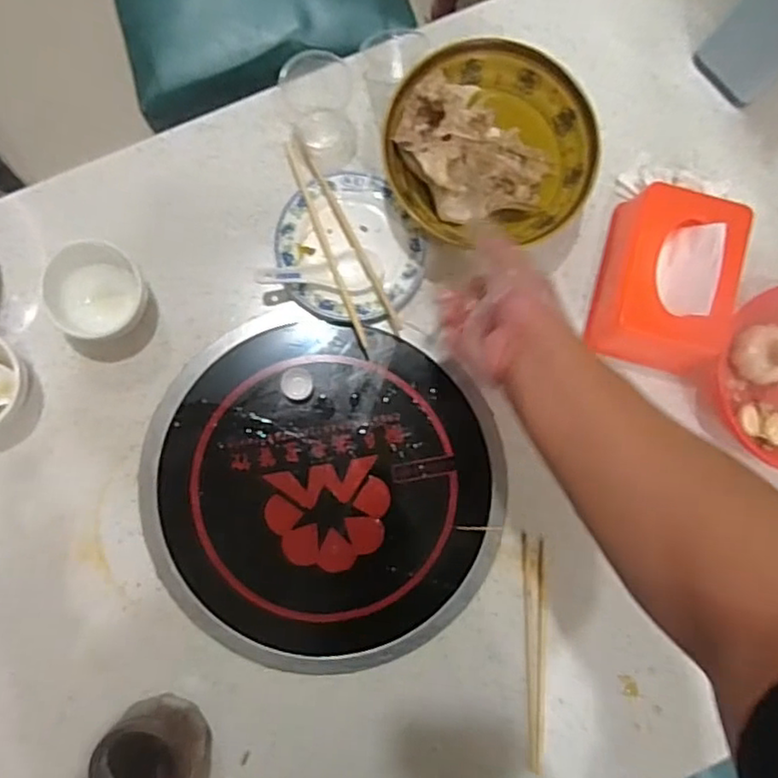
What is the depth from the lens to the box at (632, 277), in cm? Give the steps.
Edges: (691, 189), (647, 368)
Actual size parallel to the image plane ≈ 18.4 cm
Size in the image = √((691 - 647)² + (368 - 189)²) = 184 px
Focal length ≈ 650 px
Depth = focal length × actual size / size in the image = 650 × 18.4 / 184 = 65.0 cm
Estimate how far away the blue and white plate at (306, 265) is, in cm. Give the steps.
Edges: (272, 248), (426, 248)
Actual size parallel to the image plane ≈ 15.8 cm
Size in the image = 426 - 272 = 154 px
Depth = focal length × actual size / size in the image = 650 × 15.8 / 154 = 66.7 cm
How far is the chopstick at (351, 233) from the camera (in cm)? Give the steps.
Edges: (293, 130), (400, 331)
Actual size parallel to the image plane ≈ 23.1 cm
Size in the image = √((400 - 293)² + (331 - 130)²) = 228 px
Depth = focal length × actual size / size in the image = 650 × 23.1 / 228 = 65.9 cm
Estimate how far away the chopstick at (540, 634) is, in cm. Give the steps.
Edges: (542, 539), (539, 773)
Actual size parallel to the image plane ≈ 23.8 cm
Size in the image = √((542 - 539)² + (773 - 539)²) = 234 px
Depth = focal length × actual size / size in the image = 650 × 23.8 / 234 = 66.1 cm
